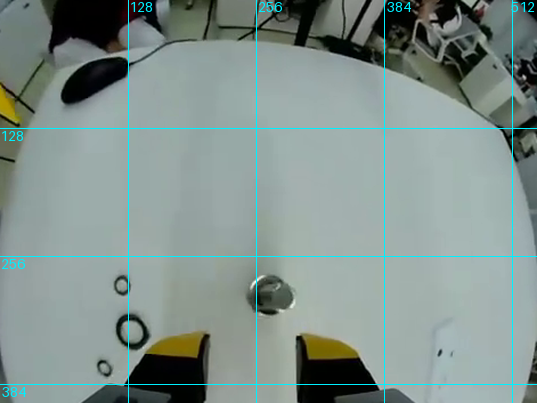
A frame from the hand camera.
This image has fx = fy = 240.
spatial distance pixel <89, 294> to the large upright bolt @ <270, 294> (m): 0.177
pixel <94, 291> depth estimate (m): 0.175
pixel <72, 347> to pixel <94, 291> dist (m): 0.070
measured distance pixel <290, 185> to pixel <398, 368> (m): 0.246
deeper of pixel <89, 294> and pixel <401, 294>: pixel <401, 294>
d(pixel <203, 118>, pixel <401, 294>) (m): 0.299
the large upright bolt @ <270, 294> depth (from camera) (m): 0.149
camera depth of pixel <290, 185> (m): 0.250
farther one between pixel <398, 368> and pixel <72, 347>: pixel <398, 368>
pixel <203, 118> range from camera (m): 0.261
